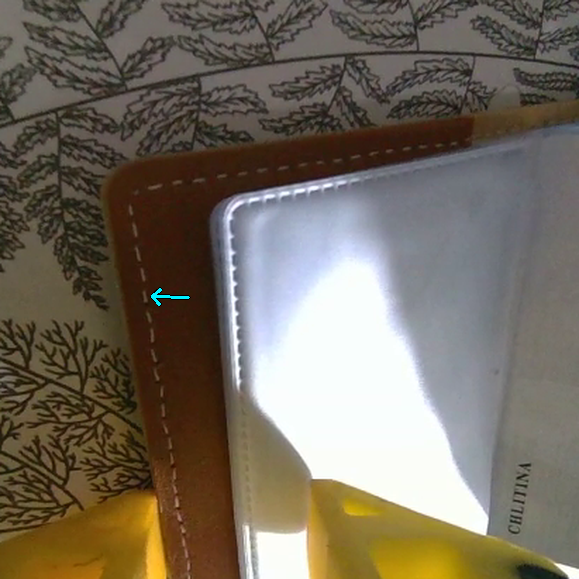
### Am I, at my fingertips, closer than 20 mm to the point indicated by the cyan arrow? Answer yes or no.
No

